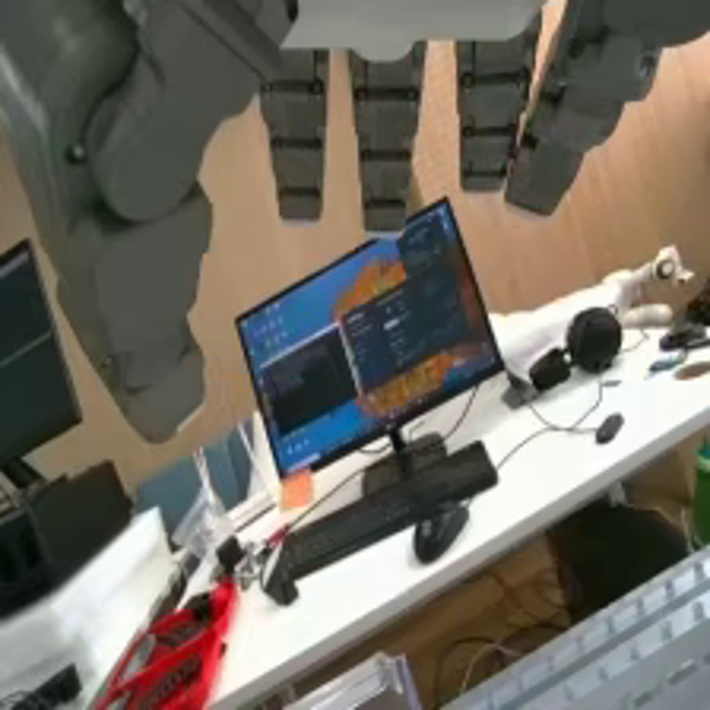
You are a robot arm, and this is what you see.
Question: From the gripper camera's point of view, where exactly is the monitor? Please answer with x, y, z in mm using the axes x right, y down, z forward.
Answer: 79, -43, 984

